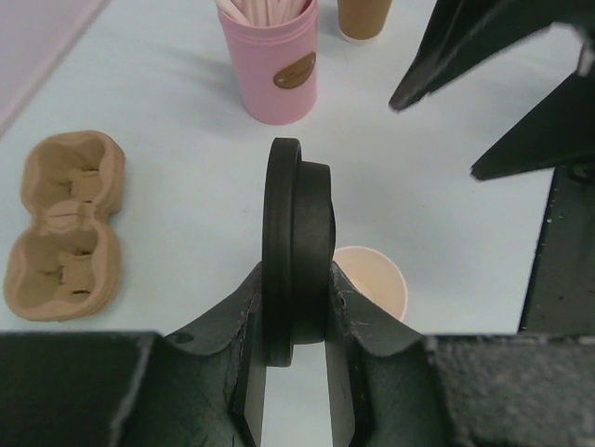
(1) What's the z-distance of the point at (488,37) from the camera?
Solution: About 151 mm.
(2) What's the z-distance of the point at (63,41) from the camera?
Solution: About 552 mm.
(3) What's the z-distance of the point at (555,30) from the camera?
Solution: About 525 mm.
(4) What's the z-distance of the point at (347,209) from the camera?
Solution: About 442 mm.
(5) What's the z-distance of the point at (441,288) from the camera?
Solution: About 406 mm.
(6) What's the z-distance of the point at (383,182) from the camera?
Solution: About 452 mm.
